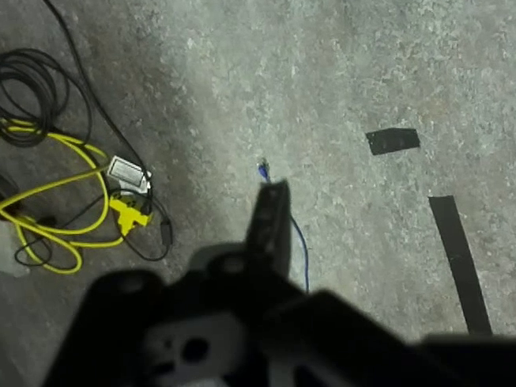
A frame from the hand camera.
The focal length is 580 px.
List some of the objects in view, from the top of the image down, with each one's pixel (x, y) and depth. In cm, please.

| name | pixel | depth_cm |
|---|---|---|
| black tape strip | [387, 140] | 112.6 |
| black tape strip | [444, 209] | 114.4 |

